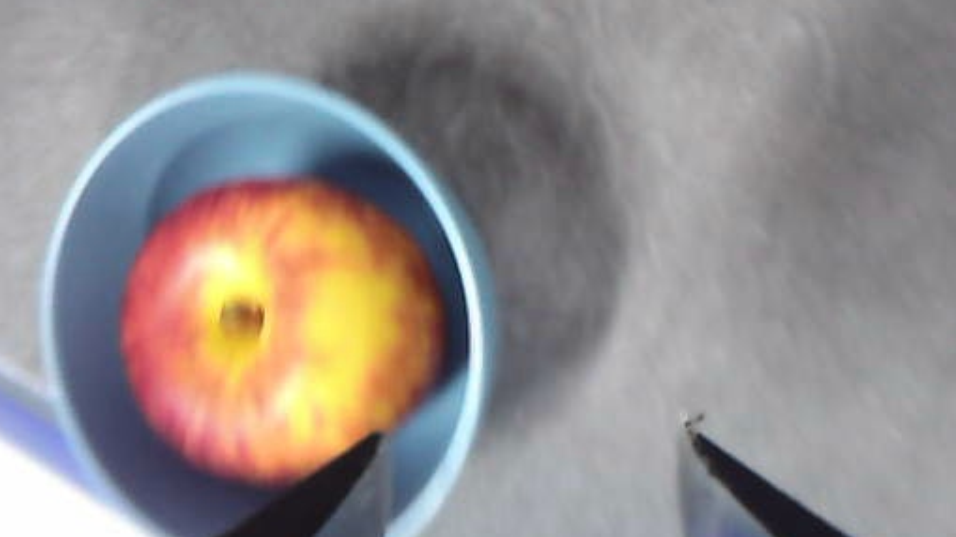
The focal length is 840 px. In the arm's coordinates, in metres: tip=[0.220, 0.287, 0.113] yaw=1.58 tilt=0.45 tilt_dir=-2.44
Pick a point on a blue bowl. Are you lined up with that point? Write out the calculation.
Blue bowl: pixel (228, 128)
Going straight down, the gripper lands at: (648, 373)
Gap right in the picture ≈ -0.104 m
Gap up in the picture ≈ 0.064 m
Picture right, in the arm's axes = (cos(yaw), sin(yaw)) = (cos(1.58), sin(1.58)) = (-0.009, 1.000)
Picture up, in the arm's axes = (-sin(yaw), cos(yaw)) = (-1.000, -0.009)
Move = gap right × picture right + gap up × picture up = -0.104 × (-0.009, 1.000) + 0.064 × (-1.000, -0.009) = (-0.063, -0.105) m
New position = tip + move = (0.220, 0.287) + (-0.063, -0.105) = (0.157, 0.182) m
Distance to move = √((-0.063)² + (-0.105)²) = 0.122 m
Lined up (within 0.02 m)? 0.122 ≥ 0.02, so no
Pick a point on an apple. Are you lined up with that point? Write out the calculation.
Apple: pixel (282, 310)
Going straight down, the gripper lands at: (648, 373)
Gap right in the picture ≈ -0.072 m
Gap up in the picture ≈ 0.019 m
Picture right, in the arm's axes = (cos(yaw), sin(yaw)) = (cos(1.58), sin(1.58)) = (-0.009, 1.000)
Picture up, in the arm's axes = (-sin(yaw), cos(yaw)) = (-1.000, -0.009)
Move = gap right × picture right + gap up × picture up = -0.072 × (-0.009, 1.000) + 0.019 × (-1.000, -0.009) = (-0.018, -0.072) m
New position = tip + move = (0.220, 0.287) + (-0.018, -0.072) = (0.202, 0.215) m
Distance to move = √((-0.018)² + (-0.072)²) = 0.074 m
Lined up (within 0.02 m)? 0.074 ≥ 0.02, so no
